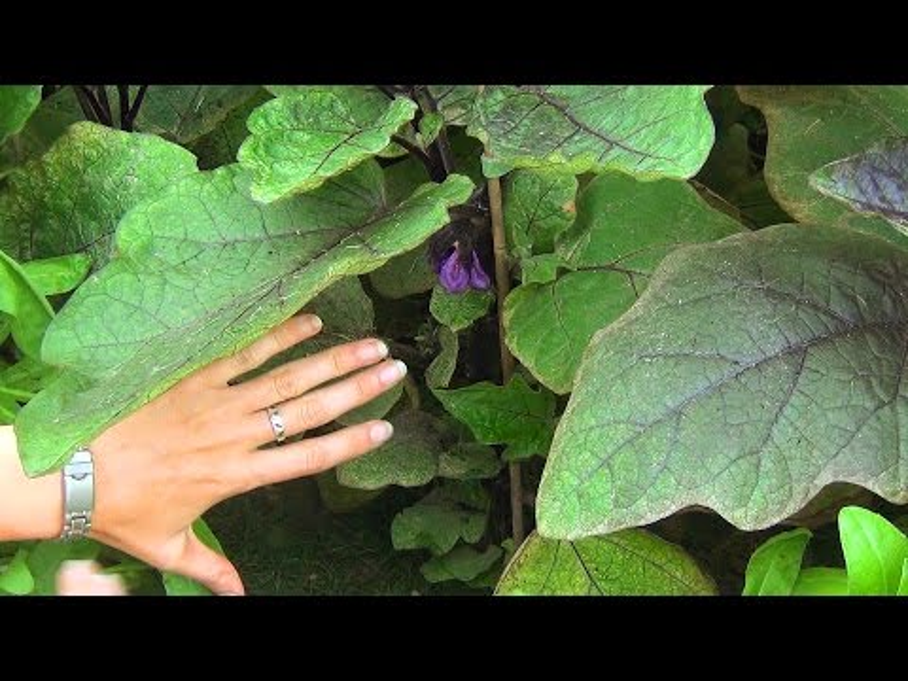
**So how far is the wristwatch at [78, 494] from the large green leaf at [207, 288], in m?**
0.140 m

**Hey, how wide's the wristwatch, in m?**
0.016 m

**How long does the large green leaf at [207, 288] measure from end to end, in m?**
0.253 m

